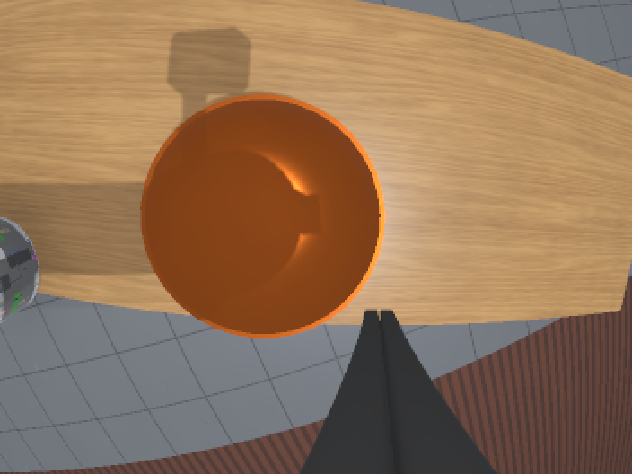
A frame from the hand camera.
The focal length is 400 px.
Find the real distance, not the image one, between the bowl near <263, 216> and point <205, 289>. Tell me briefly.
Around 6.2cm, point to point.
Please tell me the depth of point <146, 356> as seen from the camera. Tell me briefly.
28.9cm, roughly.
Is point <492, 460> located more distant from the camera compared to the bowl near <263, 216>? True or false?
True.
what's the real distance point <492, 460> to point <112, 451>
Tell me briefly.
Looks like 141.3cm.
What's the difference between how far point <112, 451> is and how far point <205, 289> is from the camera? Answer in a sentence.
Point <112, 451> is farther by 4.9cm.
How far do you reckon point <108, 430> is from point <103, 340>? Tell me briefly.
Looks like 9.2cm.
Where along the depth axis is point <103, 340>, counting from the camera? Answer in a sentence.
Point <103, 340> sits about 28.4cm away.
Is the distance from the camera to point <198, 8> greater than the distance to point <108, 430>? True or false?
False.
